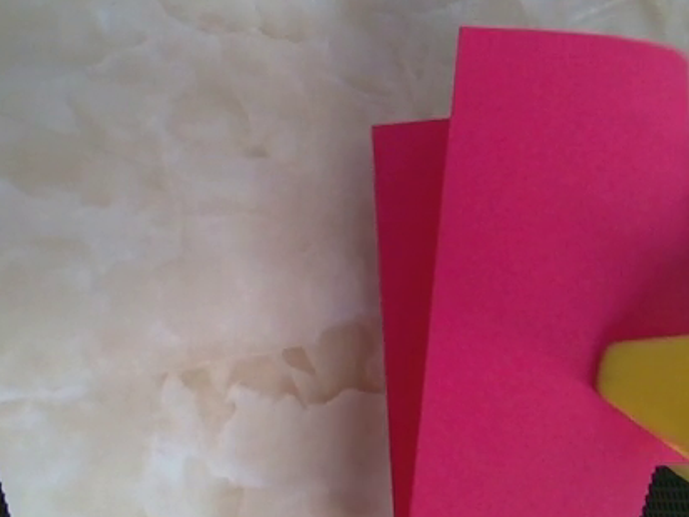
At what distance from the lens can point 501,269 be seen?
18.3 cm

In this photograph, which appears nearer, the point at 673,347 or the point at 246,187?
the point at 673,347

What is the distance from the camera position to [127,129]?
0.627 feet

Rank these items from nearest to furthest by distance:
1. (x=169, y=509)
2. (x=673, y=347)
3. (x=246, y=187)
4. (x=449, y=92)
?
(x=673, y=347), (x=169, y=509), (x=246, y=187), (x=449, y=92)

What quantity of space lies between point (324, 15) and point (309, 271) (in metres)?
0.096

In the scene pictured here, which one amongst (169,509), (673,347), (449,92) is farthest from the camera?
(449,92)

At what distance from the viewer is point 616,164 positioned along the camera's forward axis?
7.63 inches

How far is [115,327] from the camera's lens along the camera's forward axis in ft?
0.600

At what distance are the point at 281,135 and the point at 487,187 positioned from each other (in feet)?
0.253

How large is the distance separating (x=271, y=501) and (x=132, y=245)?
92mm

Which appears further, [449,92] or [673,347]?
[449,92]

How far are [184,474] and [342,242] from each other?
95 millimetres

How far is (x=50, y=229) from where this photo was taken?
174 millimetres

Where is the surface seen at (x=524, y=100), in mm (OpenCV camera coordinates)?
(52, -45, 191)

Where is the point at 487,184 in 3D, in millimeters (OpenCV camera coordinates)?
(40, -21, 186)

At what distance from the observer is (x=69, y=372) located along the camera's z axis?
174 mm

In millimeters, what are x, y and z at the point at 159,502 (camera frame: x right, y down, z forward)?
(-53, 70, 186)

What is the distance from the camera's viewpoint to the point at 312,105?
0.235m

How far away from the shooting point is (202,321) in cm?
20.0

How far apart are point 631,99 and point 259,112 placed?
11.7 cm

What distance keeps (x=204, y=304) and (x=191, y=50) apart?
81 millimetres

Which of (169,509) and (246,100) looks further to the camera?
(246,100)

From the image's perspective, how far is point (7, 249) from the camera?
6.58 inches
